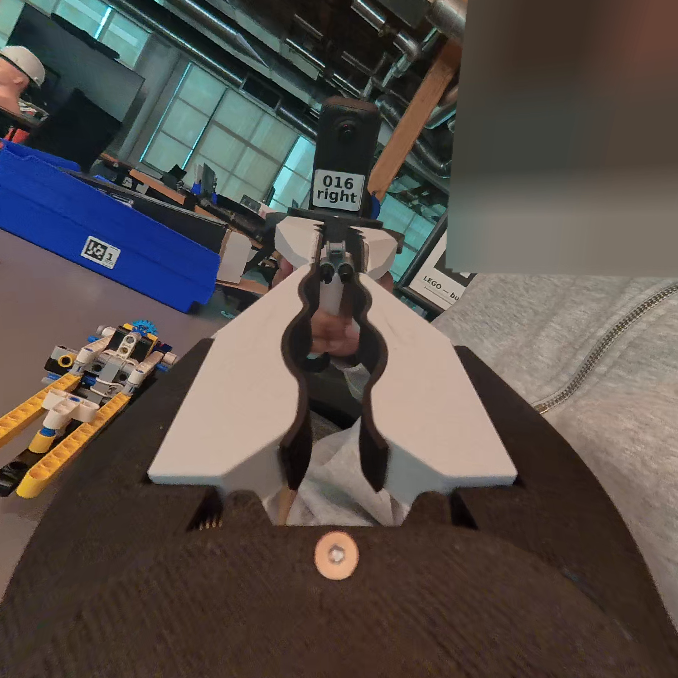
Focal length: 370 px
In terms of distance to the camera, between pixel (138, 274) and pixel (470, 446) the larger belongs to pixel (138, 274).
Looking through the camera, pixel (324, 317) is about 0.26 meters away.
Pixel (356, 31) has a depth from the camera of 3.46 meters.
